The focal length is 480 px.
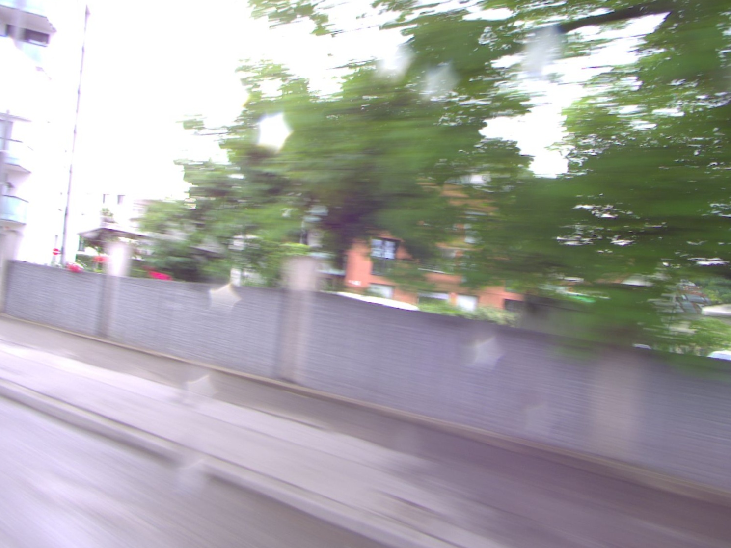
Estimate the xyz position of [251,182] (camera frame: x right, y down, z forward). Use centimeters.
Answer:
(-181, -139, 773)

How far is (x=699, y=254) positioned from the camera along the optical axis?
4.04 metres

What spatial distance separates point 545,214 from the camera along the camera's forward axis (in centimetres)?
479

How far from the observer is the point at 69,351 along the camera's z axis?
6790mm

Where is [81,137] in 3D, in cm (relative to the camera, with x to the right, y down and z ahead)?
(-2166, -997, 3737)

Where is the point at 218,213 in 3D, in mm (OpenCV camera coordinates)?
(-2609, -1025, 8659)

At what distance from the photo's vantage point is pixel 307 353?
6304mm

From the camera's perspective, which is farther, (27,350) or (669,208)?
(27,350)

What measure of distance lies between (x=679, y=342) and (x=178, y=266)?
8746 mm

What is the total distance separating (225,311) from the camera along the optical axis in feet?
22.9

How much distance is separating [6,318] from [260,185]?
5911mm

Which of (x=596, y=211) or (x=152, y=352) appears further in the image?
(x=152, y=352)

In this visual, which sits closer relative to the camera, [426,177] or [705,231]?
[426,177]

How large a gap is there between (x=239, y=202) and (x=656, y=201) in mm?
6027

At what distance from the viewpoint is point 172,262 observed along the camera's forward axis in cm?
967

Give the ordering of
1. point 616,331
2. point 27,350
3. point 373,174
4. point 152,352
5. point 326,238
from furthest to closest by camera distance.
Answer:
1. point 326,238
2. point 152,352
3. point 27,350
4. point 373,174
5. point 616,331

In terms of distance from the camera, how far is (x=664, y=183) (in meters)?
3.66

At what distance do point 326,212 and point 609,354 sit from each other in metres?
6.12

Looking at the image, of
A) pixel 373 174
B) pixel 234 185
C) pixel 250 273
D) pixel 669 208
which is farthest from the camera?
pixel 234 185

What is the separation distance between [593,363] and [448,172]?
2534mm

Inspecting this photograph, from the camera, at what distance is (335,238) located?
353 inches

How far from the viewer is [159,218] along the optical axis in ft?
28.8

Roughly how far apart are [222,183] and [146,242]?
94.0 inches
